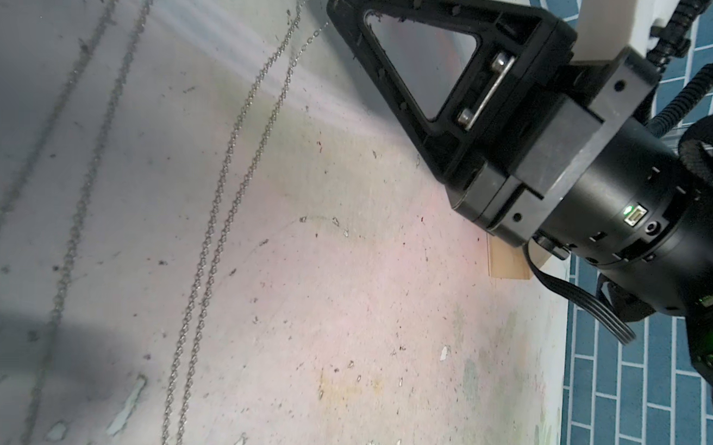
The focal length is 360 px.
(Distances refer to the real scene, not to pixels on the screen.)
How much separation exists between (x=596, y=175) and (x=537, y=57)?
0.047m

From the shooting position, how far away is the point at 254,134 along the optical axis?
0.149 meters

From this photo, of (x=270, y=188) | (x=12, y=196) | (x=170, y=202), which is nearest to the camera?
(x=12, y=196)

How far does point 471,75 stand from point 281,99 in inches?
3.06

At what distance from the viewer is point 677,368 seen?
57.0 cm

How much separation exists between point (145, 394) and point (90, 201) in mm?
56

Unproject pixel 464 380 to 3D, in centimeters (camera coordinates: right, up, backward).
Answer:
(9.4, -12.8, -29.9)

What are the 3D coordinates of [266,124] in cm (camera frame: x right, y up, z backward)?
(-3.5, 3.6, -15.4)

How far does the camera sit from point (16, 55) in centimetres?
10.0

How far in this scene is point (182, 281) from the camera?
12.6cm

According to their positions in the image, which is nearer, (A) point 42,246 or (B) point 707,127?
(A) point 42,246

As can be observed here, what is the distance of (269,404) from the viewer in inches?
5.94

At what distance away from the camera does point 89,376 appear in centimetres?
10.6

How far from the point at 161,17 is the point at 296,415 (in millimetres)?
149

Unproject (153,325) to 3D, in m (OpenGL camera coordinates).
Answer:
(-0.063, -0.031, -0.119)

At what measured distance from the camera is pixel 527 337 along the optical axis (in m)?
0.447

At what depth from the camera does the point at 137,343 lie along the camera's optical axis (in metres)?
0.116

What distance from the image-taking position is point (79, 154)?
0.108 m

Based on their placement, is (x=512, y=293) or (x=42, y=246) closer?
(x=42, y=246)

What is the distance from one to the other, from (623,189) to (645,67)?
42 millimetres

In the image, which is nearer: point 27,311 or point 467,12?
point 27,311

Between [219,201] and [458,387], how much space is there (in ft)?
0.800

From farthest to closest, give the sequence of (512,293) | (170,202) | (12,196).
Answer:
(512,293)
(170,202)
(12,196)
